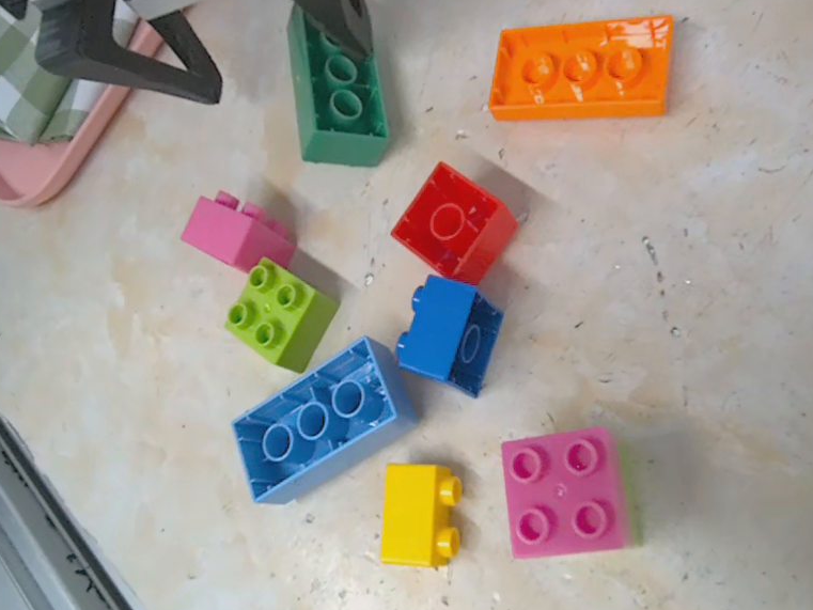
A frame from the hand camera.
> If this image were projected onto a thin translucent screen, which side of the small blue brick at [343, 411] would the pink brick at [564, 482] seem to be on, right or left, to someone standing beside the projector?
right
> Which way, leftward or rightward in the camera's view, must the pink brick at [564, 482] be slid to knock into the small blue brick at [343, 411]?
leftward
